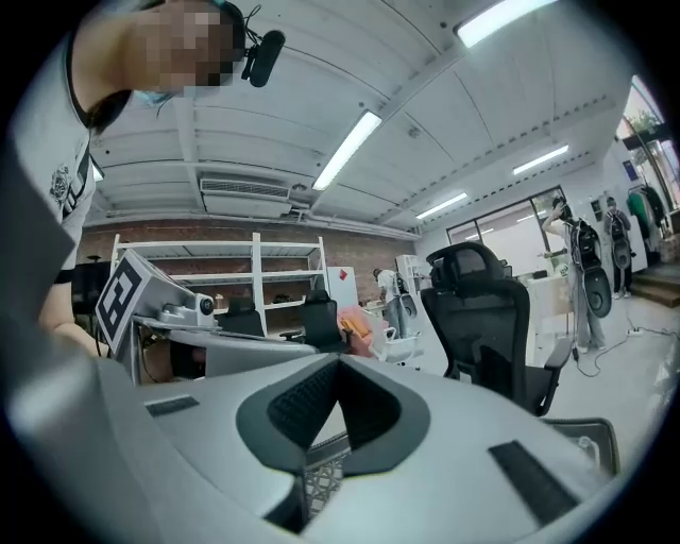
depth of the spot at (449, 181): 229.6 cm
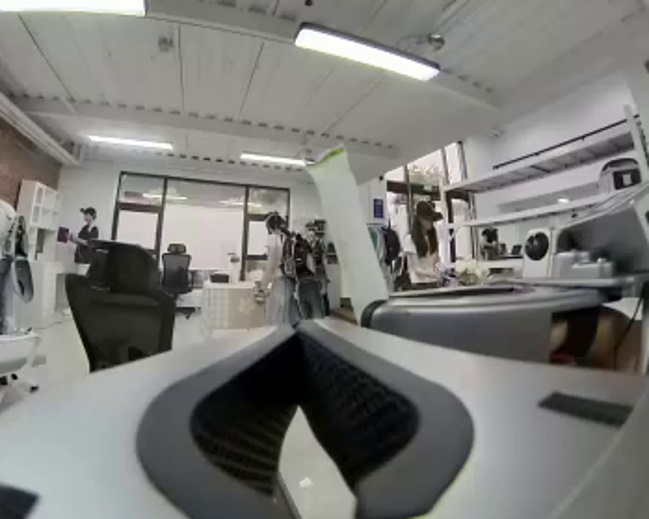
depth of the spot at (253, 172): 451.2 cm
